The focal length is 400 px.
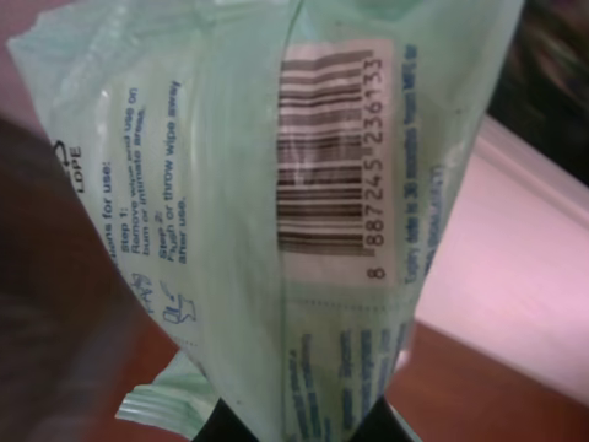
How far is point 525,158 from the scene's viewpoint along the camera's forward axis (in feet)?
1.599

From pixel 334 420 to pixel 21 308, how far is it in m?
0.502

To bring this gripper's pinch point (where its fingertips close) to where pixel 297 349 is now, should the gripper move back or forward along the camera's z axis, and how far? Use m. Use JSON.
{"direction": "back", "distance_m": 0.024}

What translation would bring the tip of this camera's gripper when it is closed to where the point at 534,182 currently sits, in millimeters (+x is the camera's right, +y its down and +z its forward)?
(312, -85, 413)

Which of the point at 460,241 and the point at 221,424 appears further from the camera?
the point at 460,241

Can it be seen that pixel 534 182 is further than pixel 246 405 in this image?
Yes

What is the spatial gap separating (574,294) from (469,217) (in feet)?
0.834

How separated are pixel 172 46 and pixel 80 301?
45.2 cm

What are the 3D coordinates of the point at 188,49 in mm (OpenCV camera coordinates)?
(-23, -37, 87)

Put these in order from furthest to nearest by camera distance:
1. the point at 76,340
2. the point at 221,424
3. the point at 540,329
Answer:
1. the point at 540,329
2. the point at 76,340
3. the point at 221,424

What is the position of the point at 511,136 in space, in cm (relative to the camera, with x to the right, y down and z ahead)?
(26.3, -10.2, 47.3)

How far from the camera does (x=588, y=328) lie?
0.699 meters

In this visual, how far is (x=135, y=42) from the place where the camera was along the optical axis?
88 millimetres

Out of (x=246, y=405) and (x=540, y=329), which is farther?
(x=540, y=329)

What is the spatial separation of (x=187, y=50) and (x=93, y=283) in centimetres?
43.5

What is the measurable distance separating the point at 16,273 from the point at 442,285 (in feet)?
2.059

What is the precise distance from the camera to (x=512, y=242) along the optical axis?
59.4 cm

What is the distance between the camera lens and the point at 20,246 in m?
0.429

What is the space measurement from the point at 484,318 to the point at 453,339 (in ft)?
0.314

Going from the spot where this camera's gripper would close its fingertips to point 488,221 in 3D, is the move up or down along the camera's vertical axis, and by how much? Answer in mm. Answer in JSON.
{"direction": "up", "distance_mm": 33}

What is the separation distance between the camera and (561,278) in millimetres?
624

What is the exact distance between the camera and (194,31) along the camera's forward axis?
0.088 m

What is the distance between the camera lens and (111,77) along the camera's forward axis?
0.086 meters

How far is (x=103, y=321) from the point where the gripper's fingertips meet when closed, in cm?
44.8

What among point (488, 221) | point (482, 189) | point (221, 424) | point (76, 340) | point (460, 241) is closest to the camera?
point (221, 424)

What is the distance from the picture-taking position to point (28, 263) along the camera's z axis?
0.435 meters

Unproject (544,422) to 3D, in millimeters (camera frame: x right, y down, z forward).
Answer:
(529, 427, 816)
